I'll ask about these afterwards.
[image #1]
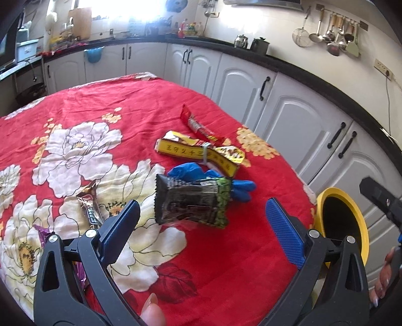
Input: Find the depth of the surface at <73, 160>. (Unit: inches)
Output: 6.7 inches
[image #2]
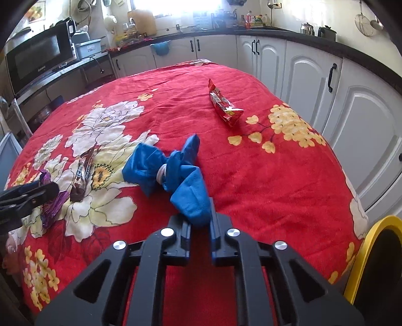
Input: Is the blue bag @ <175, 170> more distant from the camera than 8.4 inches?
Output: No
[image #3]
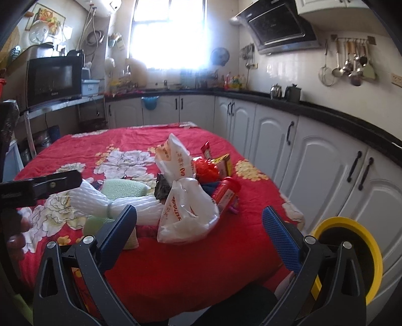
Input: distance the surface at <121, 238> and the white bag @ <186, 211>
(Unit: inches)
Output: 3.5 inches
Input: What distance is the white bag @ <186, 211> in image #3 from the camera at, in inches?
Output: 6.4 inches
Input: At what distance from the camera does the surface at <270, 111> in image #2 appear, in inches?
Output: 7.6 inches
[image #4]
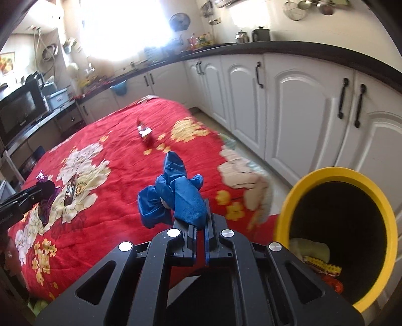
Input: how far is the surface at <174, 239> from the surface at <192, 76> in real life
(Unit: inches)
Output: 62.9 inches
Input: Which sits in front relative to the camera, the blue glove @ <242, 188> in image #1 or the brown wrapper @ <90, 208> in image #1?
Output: The brown wrapper
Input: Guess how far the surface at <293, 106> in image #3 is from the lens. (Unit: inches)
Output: 23.9 inches
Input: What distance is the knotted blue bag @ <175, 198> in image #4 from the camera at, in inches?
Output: 4.2 inches
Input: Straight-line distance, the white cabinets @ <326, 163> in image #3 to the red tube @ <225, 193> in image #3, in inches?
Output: 22.0 inches
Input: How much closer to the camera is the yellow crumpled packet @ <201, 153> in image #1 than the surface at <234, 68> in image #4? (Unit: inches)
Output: 19.8 inches
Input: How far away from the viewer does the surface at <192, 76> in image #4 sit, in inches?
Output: 53.9 inches
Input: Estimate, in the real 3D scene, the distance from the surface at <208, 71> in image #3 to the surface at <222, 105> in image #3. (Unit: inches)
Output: 35.4 inches
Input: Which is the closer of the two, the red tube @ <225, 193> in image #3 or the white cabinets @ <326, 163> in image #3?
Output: The red tube
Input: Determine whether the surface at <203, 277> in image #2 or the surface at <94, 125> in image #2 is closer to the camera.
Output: The surface at <203, 277> in image #2
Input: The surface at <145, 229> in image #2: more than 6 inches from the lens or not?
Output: No
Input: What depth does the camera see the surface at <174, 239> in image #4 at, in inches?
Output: 2.9 inches
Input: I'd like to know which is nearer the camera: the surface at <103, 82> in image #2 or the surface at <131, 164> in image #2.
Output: The surface at <131, 164> in image #2
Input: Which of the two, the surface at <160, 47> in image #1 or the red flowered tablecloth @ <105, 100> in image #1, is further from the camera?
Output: The surface at <160, 47> in image #1
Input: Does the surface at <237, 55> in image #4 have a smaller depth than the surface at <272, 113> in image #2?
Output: No
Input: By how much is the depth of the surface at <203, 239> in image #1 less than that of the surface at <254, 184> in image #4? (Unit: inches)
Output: 1.8 inches
